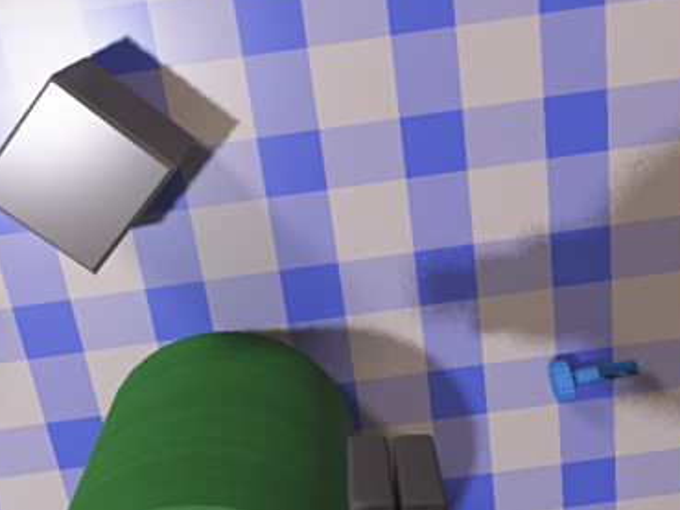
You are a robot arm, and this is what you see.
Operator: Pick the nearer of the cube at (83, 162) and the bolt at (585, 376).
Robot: cube
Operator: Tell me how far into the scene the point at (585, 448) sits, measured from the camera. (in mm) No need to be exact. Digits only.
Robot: 268
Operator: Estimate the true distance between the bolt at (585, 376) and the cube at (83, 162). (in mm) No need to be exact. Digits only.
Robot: 155
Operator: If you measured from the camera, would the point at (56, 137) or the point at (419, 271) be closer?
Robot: point at (56, 137)
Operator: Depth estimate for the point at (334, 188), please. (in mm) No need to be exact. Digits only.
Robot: 234
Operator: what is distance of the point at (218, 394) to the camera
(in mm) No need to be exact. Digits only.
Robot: 213
